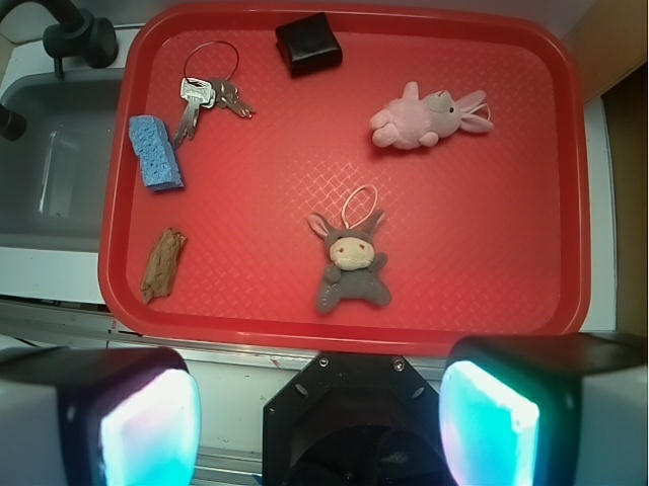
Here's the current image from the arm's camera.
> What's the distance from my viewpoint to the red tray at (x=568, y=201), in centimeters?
27 centimeters from the camera.
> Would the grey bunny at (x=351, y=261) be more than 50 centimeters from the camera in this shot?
No.
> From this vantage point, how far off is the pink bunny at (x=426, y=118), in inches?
Estimated at 10 inches.
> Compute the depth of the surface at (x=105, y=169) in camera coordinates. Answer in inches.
Approximately 12 inches.
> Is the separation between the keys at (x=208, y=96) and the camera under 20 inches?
Yes.
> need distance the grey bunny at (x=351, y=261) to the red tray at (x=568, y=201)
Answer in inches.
Estimated: 8 inches.
